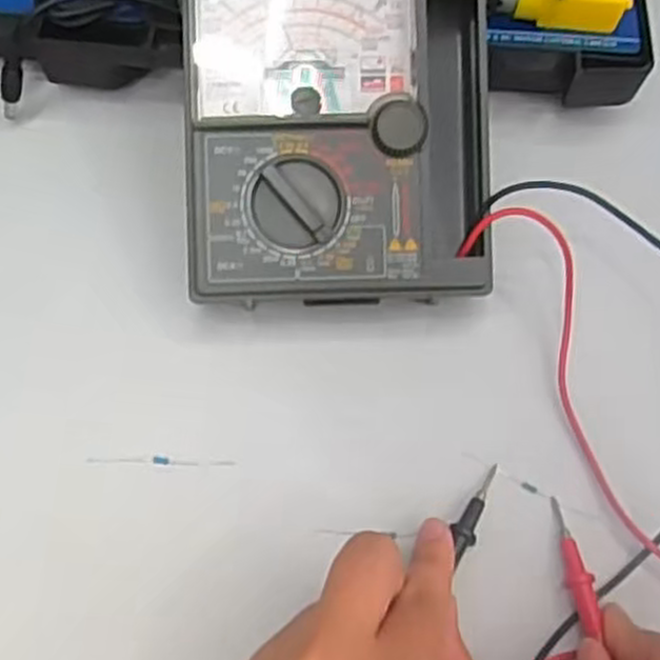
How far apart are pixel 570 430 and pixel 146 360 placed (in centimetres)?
17.7

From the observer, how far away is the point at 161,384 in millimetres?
344

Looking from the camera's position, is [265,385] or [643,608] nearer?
[643,608]

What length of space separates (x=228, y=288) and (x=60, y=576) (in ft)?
0.418

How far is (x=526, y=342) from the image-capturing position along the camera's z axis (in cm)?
35.2

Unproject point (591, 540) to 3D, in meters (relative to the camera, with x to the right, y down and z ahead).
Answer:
(0.101, 0.081, 0.319)

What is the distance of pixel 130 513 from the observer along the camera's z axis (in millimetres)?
327

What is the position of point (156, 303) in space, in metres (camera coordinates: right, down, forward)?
(-0.075, -0.011, 0.358)

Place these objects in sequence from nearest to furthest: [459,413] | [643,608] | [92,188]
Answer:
[643,608], [459,413], [92,188]

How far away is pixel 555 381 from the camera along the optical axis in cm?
34.3

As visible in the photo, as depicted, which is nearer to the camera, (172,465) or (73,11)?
(172,465)

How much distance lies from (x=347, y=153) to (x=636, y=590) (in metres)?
0.200

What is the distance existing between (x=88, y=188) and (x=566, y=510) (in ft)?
0.821

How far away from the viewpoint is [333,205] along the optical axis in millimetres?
327

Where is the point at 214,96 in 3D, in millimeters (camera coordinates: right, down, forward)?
(-46, -93, 327)

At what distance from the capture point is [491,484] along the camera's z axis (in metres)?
0.329

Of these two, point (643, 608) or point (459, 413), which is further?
point (459, 413)

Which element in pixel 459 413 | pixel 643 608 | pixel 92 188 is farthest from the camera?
pixel 92 188

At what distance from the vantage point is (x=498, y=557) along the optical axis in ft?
1.048

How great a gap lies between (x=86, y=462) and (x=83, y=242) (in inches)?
3.91

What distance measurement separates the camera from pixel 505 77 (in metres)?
0.365

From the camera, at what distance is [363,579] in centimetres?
26.3

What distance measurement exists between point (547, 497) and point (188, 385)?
0.498 ft
